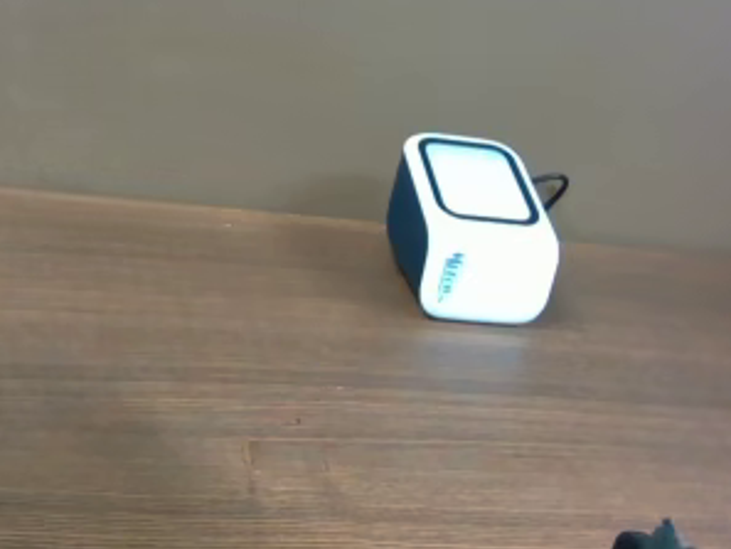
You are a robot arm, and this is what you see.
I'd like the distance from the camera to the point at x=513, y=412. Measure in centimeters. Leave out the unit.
46.3

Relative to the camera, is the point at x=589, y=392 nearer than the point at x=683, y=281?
Yes

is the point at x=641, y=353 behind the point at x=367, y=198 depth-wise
No

